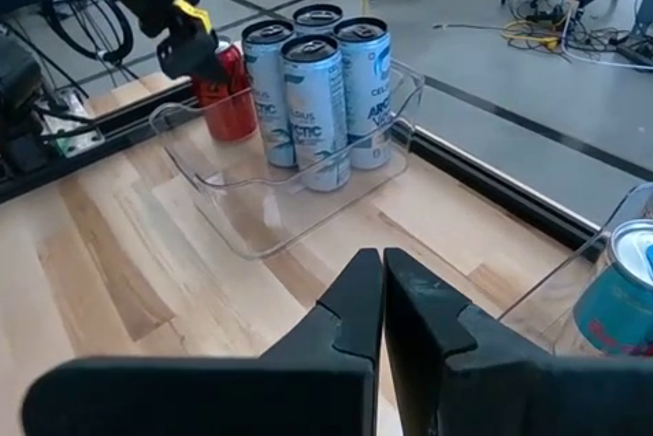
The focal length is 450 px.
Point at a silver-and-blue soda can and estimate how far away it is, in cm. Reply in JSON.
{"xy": [362, 33], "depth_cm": 43.0}
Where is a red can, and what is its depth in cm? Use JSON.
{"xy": [230, 115], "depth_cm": 55.9}
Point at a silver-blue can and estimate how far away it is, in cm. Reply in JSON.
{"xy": [645, 298], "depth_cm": 23.4}
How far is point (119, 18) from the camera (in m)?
1.261
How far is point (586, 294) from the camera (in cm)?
27.7
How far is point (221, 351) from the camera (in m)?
0.368
